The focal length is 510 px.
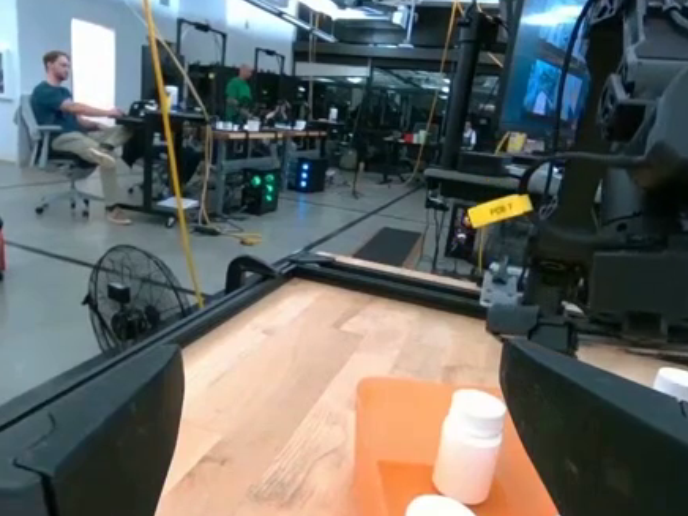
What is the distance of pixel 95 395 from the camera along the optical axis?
0.246 feet

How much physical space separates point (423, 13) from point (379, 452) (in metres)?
5.553

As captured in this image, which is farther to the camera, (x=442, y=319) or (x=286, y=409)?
(x=442, y=319)

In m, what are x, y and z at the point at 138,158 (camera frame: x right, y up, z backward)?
(-1.898, 0.916, -4.550)

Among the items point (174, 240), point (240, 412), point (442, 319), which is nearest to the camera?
point (240, 412)

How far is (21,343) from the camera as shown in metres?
2.124

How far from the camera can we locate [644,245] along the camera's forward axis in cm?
31.7

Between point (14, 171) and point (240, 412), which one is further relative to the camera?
point (14, 171)

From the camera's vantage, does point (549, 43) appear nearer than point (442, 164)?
Yes

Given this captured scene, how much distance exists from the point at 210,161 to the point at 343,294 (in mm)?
4013

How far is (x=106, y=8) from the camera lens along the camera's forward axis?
5254 mm

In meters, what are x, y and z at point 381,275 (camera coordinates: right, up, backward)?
(0.057, -0.028, -0.827)

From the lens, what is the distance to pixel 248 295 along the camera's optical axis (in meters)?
0.672

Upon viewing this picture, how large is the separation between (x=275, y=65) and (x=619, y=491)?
569.8 cm

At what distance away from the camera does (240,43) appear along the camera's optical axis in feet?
17.480

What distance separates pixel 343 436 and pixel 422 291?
38.9cm

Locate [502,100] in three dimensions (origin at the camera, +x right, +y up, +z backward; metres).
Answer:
(0.352, 0.353, -1.193)

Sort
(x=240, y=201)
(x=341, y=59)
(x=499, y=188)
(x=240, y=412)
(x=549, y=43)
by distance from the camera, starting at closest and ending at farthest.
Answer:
(x=240, y=412) < (x=549, y=43) < (x=499, y=188) < (x=240, y=201) < (x=341, y=59)

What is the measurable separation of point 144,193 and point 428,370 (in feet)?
14.147

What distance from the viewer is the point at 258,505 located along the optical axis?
1.081 feet

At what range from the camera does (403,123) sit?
18.281ft

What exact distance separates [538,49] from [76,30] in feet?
17.855

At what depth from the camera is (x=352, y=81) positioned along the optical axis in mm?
5389
